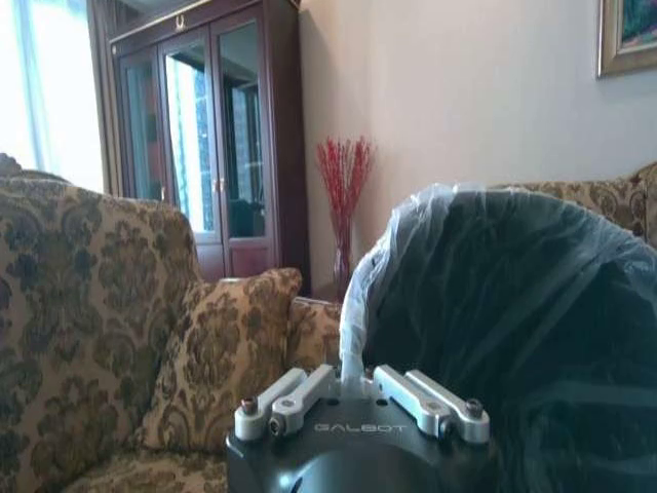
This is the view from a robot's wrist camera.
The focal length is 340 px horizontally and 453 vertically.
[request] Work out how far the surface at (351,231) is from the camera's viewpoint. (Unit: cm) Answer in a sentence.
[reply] The estimated depth of the surface at (351,231) from the camera is 236.0 cm.
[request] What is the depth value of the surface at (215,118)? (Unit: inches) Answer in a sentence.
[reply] Along the camera's viewing axis, the surface at (215,118) is 89.6 in out.
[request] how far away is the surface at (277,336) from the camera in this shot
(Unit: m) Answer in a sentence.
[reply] The depth of the surface at (277,336) is 0.907 m.
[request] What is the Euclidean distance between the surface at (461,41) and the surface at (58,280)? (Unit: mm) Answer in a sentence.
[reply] distance from the surface at (461,41) to the surface at (58,280) is roughly 2133 mm
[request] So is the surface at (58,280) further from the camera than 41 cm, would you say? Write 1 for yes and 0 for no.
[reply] 1
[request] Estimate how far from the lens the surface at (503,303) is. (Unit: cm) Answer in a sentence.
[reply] The depth of the surface at (503,303) is 23.1 cm.
